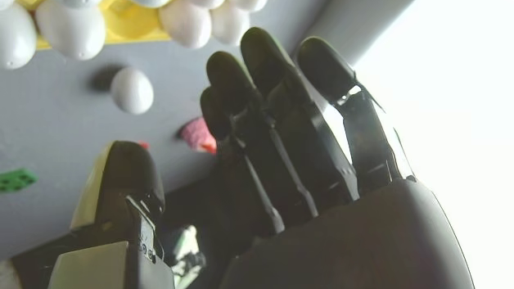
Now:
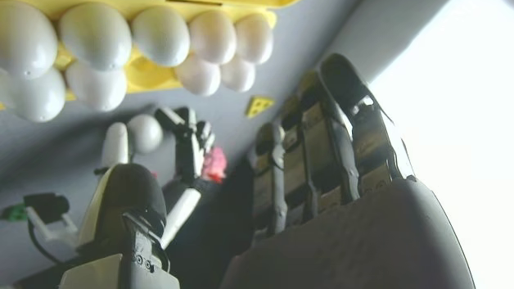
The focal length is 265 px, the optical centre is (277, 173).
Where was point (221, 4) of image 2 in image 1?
out of view
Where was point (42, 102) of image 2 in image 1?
[9, 46]
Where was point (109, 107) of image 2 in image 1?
[86, 55]
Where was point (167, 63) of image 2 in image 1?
[150, 2]
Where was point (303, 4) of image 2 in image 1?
out of view
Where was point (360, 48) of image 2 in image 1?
[363, 4]
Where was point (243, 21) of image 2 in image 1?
out of view
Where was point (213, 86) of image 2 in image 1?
[203, 36]
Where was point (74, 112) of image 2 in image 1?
[52, 68]
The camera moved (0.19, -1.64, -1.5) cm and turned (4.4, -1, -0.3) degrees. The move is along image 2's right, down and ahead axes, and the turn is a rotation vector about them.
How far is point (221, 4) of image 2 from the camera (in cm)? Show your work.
Match in image 1: out of view, so can't triangulate
Depth ≈ 20.4 cm
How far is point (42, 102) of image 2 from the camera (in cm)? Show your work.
Match in image 1: (9, 46)
Lens distortion: too large to triangulate
Depth ≈ 16.4 cm
